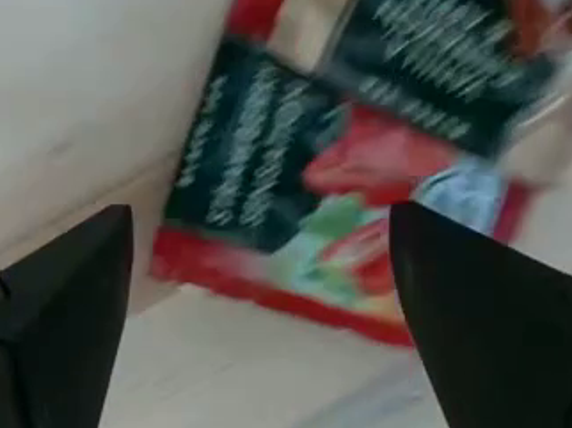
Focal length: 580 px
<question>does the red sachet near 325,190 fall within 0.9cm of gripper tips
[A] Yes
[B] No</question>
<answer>B</answer>
